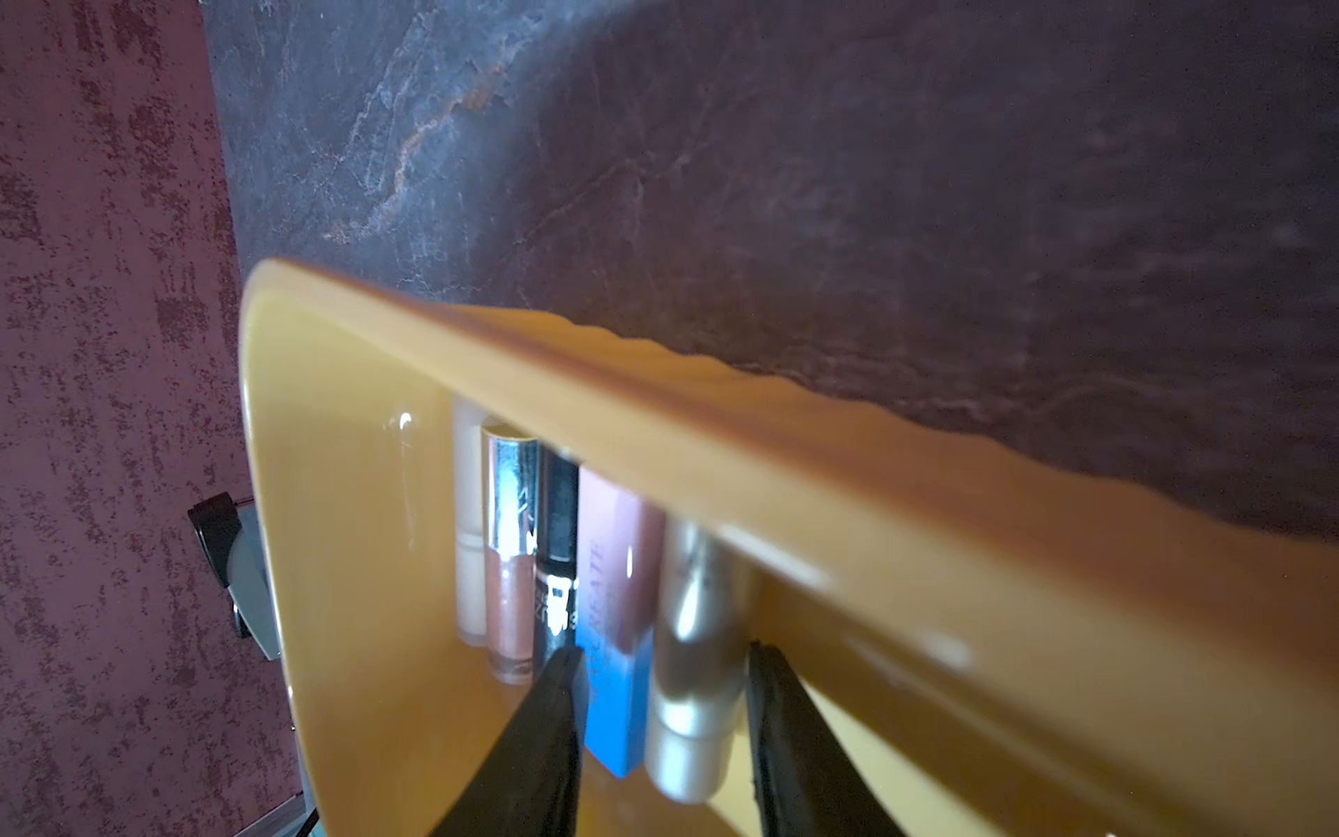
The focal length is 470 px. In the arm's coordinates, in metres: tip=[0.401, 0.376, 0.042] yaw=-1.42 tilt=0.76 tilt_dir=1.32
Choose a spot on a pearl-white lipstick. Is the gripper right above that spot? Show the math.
Pearl-white lipstick: pixel (691, 652)
Going straight down, the gripper lands at: (665, 675)
Error right in the picture: about 0.006 m
Error up in the picture: about 0.007 m
Picture right, in the arm's axes = (cos(yaw), sin(yaw)) = (cos(-1.42), sin(-1.42)) = (0.150, -0.989)
Picture up, in the arm's axes = (-sin(yaw), cos(yaw)) = (0.989, 0.150)
Move = error right * picture right + error up * picture up = 0.006 * (0.150, -0.989) + 0.007 * (0.989, 0.150) = (0.008, -0.005) m
New position = tip + move = (0.401, 0.376) + (0.008, -0.005) = (0.409, 0.371) m
Distance to move = sqrt(0.008^2 + (-0.005)^2) = 0.009 m
Lined up (within 0.02 m)? 0.009 < 0.02, so yes
